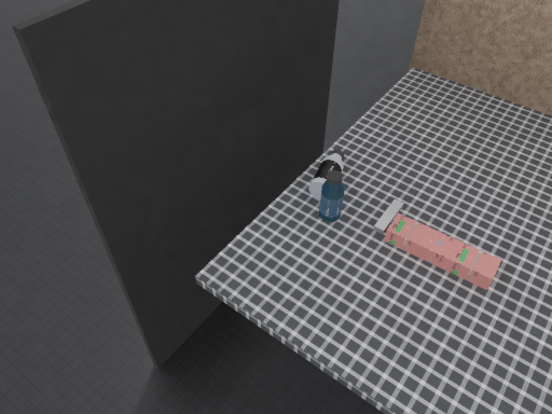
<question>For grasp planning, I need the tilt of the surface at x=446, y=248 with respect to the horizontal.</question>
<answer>0°.</answer>
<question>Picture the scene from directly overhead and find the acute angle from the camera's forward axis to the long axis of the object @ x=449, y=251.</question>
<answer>56°.</answer>
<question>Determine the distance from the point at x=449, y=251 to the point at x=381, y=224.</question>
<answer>14.3 cm.</answer>
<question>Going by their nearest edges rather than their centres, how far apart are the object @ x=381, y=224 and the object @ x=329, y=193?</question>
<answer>7.4 cm.</answer>
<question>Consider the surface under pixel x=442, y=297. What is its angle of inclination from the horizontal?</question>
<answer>0°.</answer>
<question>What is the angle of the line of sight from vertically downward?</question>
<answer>43°.</answer>
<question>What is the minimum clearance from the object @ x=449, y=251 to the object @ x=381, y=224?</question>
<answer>0.8 cm.</answer>
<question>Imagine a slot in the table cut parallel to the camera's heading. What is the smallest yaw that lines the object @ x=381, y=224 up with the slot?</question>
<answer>35°.</answer>
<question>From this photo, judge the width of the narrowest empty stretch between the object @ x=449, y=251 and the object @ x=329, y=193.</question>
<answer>10.4 cm.</answer>
